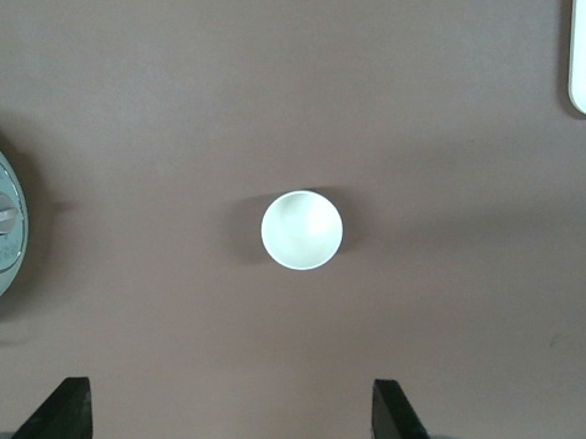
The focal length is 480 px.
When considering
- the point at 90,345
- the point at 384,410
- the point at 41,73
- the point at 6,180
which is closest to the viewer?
the point at 384,410

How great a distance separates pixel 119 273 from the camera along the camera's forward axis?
548 millimetres

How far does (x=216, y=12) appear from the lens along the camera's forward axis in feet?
1.622

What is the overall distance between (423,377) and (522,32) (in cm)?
39.8

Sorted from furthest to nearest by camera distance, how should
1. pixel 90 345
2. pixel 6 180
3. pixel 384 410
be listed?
pixel 90 345, pixel 6 180, pixel 384 410

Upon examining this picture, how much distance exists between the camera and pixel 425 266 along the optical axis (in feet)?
1.818

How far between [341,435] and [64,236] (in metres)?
0.414

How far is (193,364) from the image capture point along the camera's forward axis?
1.880ft

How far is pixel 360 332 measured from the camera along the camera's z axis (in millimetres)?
568

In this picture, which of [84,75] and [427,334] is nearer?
[84,75]

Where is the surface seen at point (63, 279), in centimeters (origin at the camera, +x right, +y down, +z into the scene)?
(-27.3, 7.1, 54.8)

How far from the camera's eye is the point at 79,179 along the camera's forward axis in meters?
0.525

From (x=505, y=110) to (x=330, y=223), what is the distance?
224 millimetres

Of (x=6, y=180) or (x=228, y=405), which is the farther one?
(x=228, y=405)

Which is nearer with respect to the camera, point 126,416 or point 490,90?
point 490,90

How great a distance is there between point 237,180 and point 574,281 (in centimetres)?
39.9

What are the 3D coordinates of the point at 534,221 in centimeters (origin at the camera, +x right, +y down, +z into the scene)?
(26.7, 0.2, 54.6)

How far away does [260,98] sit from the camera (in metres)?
0.513

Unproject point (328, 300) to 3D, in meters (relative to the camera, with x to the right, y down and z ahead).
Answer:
(0.041, 0.094, 0.560)

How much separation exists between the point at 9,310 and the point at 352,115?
18.30 inches

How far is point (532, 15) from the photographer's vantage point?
1.651 ft

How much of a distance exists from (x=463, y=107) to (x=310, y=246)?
0.718 ft

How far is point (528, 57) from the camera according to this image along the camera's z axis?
0.512 m
